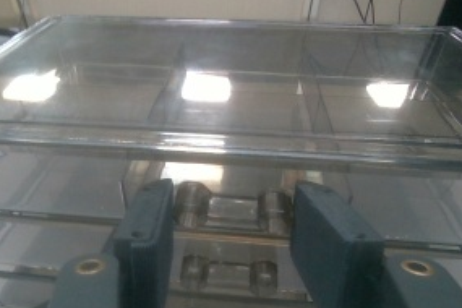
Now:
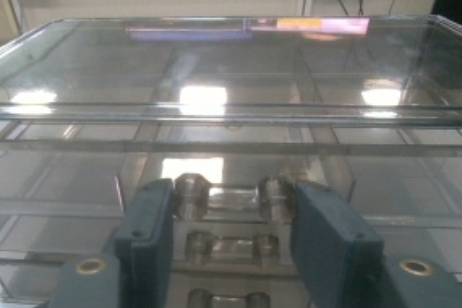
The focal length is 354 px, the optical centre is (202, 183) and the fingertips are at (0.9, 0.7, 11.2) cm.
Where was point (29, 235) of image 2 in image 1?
[20, 248]
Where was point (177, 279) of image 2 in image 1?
[172, 299]
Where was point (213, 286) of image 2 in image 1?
[208, 306]
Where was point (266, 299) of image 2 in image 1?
out of view
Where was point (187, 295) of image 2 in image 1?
out of view
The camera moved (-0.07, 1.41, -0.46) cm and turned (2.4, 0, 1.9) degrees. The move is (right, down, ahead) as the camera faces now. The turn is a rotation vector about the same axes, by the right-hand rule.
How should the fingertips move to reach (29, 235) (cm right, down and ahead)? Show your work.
In image 1: (20, 248)
Lens distortion: small
Without the rotation = (20, 248) rotated by (-2.4, 0, -1.9) degrees = (21, 270)
Disparity in y = 270 - 235 = 35 px
Pixels from centre = 270 - 183 = 87 px
Depth = (focal length × move down - pixels from centre × move ahead) / disparity = (354 × 1.41 - 87 × (-0.46)) / 35 = (499.14 - (-40.02)) / 35 = 539.16 / 35 = 15.4 cm
Right of the camera = (x - centre x) × depth / focal length = (29 - 202) × 15.4 / 354 = -7.5 cm
Down from the camera = (y - centre y) × depth / focal length = (235 - 183) × 15.4 / 354 = 2.3 cm
From the fingertips = (right, down, depth) - fingertips = (-7.5, 2.3, 15.4) - (0.9, 0.7, 11.2) = (-8.4, 1.6, 4.2) cm
Between the fingers? no
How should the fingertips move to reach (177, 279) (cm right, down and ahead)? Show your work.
In image 1: (172, 299)
Lens distortion: small
Without the rotation = (172, 299) rotated by (-2.4, 0, -1.9) degrees = (176, 317)
Disparity in y = 317 - 279 = 38 px
Pixels from centre = 317 - 183 = 134 px
Depth = (focal length × move down - pixels from centre × move ahead) / disparity = (354 × 1.41 - 134 × (-0.46)) / 38 = (499.14 - (-61.64)) / 38 = 560.78 / 38 = 14.8 cm
Right of the camera = (x - centre x) × depth / focal length = (177 - 202) × 14.8 / 354 = -1.0 cm
Down from the camera = (y - centre y) × depth / focal length = (279 - 183) × 14.8 / 354 = 4.0 cm
From the fingertips = (right, down, depth) - fingertips = (-1.0, 4.0, 14.8) - (0.9, 0.7, 11.2) = (-1.9, 3.3, 3.6) cm
Between the fingers? no
